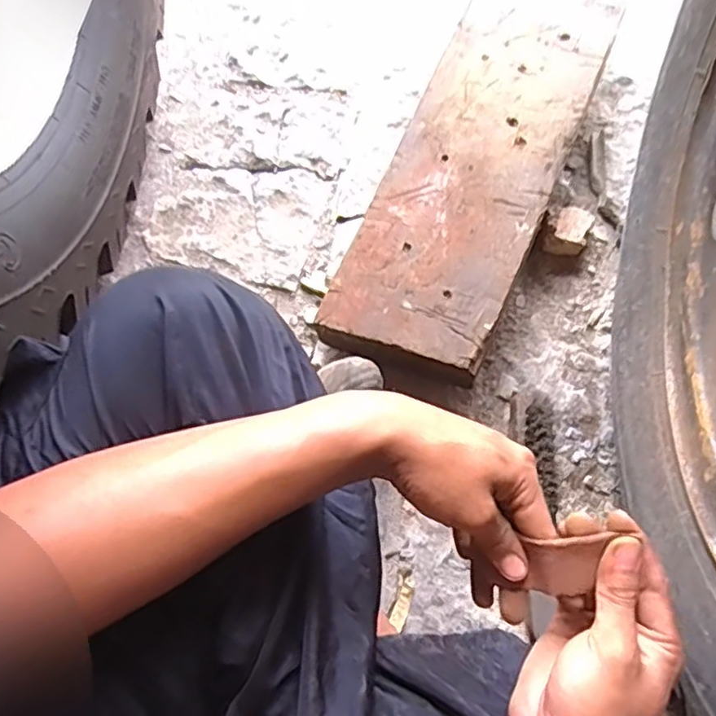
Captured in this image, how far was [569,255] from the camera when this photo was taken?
2.269 ft

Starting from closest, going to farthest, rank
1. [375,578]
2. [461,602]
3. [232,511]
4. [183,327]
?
[232,511] < [183,327] < [375,578] < [461,602]

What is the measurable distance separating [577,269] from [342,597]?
1.477 feet

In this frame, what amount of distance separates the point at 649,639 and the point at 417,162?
455mm

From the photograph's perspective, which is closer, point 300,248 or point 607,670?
point 607,670

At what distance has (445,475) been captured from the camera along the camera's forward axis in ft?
1.158

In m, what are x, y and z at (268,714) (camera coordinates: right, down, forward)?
(-0.058, 0.232, 0.420)

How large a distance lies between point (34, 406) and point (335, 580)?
22.2 centimetres

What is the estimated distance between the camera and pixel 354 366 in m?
0.518

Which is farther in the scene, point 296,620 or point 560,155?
point 560,155

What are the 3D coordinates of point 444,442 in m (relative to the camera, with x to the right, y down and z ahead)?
(0.048, 0.047, 0.355)

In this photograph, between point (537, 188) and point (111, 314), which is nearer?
point (111, 314)

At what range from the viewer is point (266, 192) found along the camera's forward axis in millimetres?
713

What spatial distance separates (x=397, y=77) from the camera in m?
0.760

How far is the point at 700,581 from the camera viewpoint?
429mm

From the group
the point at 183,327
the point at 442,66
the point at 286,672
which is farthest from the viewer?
the point at 442,66

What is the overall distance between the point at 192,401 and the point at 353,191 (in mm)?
410

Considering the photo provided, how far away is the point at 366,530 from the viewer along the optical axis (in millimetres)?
458

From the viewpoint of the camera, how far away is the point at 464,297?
22.48 inches

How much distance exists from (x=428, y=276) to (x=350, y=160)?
22.0 centimetres

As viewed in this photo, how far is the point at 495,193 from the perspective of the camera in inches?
23.71

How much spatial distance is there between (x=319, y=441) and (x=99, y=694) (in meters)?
0.187

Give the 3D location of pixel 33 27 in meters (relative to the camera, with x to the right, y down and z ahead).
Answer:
(-0.296, -0.302, 0.588)
